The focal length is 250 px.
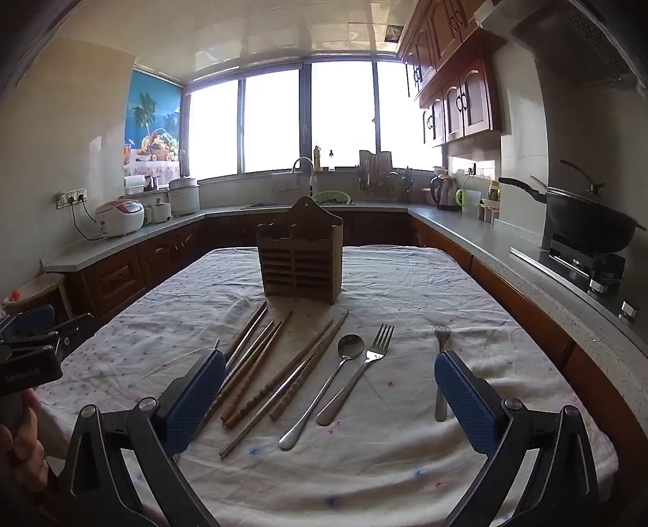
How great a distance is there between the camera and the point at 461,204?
4.237ft

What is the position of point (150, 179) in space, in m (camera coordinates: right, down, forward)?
(-1.495, -0.824, 1.569)

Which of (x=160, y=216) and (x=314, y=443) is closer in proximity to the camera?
(x=314, y=443)

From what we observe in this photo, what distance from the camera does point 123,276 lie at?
0.906 metres

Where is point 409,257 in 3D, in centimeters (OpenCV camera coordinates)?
(22.9, -6.0, 68.6)

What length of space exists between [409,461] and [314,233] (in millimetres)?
400

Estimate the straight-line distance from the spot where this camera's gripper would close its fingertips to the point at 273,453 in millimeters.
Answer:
136

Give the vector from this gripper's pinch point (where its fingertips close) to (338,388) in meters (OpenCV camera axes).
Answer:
(0.009, 0.085, 0.127)

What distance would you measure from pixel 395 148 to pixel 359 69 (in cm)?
91.3

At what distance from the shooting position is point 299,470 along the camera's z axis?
16.1 centimetres

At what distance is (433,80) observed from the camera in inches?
43.82

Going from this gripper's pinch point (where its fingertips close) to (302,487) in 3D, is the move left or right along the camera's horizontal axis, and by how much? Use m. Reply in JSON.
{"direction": "left", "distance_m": 0.023}

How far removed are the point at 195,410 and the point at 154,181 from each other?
90.50 inches

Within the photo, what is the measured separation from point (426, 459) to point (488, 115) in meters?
1.256

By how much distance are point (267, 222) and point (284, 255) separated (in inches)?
50.22

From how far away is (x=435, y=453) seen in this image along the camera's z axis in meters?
0.165

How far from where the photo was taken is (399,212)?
1510 mm

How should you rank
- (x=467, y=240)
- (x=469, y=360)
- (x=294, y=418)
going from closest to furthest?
1. (x=294, y=418)
2. (x=469, y=360)
3. (x=467, y=240)

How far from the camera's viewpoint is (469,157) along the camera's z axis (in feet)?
5.036

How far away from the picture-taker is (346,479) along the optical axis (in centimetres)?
15.2

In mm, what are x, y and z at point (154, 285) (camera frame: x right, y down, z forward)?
(-979, 41, 1146)

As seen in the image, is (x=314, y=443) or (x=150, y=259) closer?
(x=314, y=443)

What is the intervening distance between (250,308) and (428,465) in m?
0.371

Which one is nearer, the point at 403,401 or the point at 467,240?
the point at 403,401

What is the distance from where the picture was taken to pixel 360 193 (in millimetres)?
1976

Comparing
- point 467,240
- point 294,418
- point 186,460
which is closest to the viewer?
point 186,460

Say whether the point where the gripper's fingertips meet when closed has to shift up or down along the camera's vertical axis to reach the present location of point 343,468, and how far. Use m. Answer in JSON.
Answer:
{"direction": "down", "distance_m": 0.121}
